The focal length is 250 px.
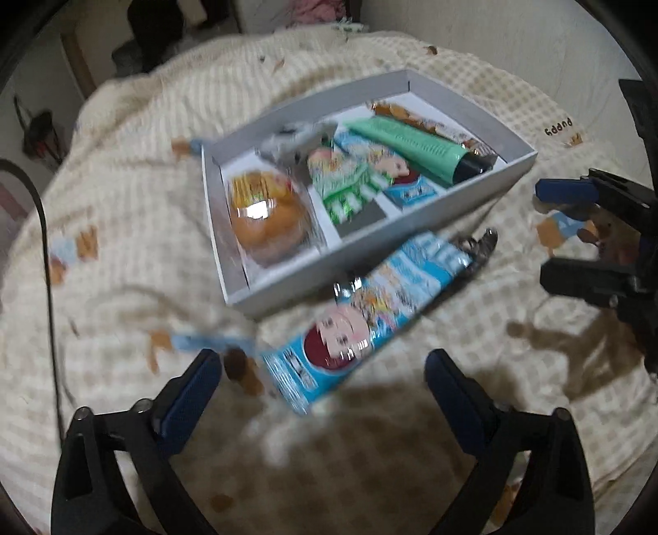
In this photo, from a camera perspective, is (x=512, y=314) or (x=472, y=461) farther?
(x=512, y=314)

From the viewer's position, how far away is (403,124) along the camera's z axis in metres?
0.194

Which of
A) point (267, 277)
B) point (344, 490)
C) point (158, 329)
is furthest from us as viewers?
point (267, 277)

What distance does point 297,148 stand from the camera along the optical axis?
181mm

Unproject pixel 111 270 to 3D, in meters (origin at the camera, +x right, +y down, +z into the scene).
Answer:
(-0.167, -0.008, 0.148)

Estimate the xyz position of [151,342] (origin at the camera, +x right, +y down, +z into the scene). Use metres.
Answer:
(-0.094, 0.034, 0.113)

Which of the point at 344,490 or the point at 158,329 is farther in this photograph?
the point at 158,329

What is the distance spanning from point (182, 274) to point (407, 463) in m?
0.172

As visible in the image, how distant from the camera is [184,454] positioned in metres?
0.077

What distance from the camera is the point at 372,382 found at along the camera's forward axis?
13.4cm

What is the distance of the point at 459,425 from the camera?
70 millimetres

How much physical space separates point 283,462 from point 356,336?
0.255ft

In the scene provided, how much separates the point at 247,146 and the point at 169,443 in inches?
10.96

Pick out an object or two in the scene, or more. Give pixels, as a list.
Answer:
- black cable (45, 255)

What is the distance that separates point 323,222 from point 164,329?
0.136m

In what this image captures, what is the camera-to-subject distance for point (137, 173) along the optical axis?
0.654 feet

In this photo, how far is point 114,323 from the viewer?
114 mm

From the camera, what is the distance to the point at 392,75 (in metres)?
0.220
